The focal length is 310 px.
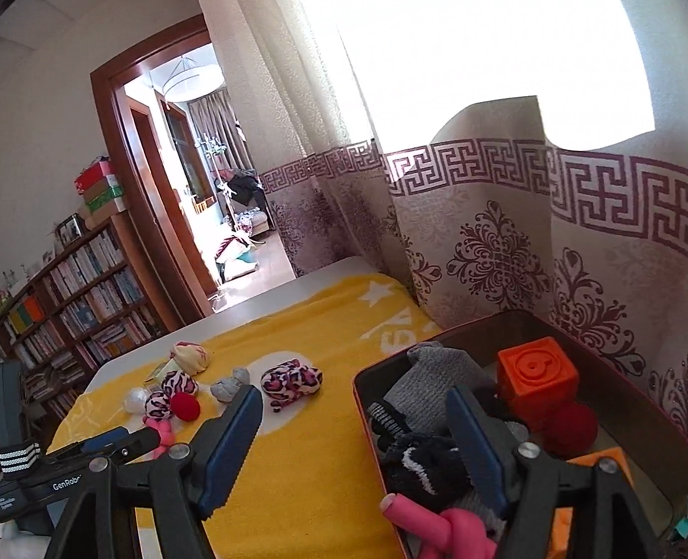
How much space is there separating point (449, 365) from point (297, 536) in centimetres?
17.7

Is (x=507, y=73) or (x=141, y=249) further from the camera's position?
(x=141, y=249)

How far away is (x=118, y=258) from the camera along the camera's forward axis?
1.393 m

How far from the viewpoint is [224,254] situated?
325.0cm

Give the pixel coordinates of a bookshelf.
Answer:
(75, 297)

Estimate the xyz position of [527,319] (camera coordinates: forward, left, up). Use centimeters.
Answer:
(24.2, -16.8, -3.3)

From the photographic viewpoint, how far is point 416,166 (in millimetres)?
293

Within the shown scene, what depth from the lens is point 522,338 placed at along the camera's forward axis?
25.1cm

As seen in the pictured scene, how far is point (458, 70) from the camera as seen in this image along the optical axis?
0.241 meters

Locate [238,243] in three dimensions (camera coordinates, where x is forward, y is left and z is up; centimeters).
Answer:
(332.2, 119.0, 42.4)

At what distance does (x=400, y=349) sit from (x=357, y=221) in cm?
26.2

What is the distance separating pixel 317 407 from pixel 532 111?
0.348 metres

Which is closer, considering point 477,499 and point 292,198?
point 477,499

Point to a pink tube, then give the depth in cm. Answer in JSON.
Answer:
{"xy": [444, 541], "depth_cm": 10.0}

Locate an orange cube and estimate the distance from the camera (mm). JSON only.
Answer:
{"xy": [539, 377], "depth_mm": 179}

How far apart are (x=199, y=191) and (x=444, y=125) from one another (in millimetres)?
4388

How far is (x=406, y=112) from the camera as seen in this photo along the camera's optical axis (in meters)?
0.275

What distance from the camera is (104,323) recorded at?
1461mm

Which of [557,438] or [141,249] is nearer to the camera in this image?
[557,438]

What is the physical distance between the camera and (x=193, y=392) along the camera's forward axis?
370 mm

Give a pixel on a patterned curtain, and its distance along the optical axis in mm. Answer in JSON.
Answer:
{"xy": [509, 247], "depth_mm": 305}
